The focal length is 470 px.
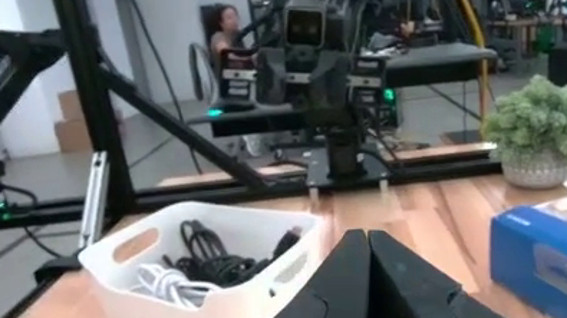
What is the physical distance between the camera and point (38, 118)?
14.151 feet

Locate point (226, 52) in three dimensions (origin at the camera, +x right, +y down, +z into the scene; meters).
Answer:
(-0.061, -0.117, 0.519)

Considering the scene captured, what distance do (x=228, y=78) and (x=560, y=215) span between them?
1.174 ft

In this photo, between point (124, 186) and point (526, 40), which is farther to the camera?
point (526, 40)

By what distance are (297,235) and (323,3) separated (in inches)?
10.28

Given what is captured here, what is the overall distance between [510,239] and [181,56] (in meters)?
4.902

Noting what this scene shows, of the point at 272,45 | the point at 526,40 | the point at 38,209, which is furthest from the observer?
the point at 526,40

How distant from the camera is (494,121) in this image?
0.589 meters

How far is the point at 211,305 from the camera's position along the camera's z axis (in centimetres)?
34.1

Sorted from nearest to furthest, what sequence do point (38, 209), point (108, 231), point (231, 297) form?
point (231, 297), point (108, 231), point (38, 209)

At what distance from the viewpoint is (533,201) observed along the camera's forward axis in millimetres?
567

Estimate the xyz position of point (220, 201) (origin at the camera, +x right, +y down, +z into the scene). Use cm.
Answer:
(-9.6, 6.6, 73.4)

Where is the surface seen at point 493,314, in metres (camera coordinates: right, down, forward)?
(0.030, 0.023, 0.064)

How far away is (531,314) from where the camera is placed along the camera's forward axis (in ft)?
1.190

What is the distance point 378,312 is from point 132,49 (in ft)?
17.473

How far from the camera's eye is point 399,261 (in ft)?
0.276

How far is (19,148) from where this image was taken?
14.354ft

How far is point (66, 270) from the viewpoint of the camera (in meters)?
0.592

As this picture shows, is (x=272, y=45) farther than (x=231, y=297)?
Yes

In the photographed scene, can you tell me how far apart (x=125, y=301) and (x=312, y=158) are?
474mm

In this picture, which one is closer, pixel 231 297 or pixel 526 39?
pixel 231 297

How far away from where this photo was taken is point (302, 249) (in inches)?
14.95

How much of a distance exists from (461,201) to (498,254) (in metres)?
0.215
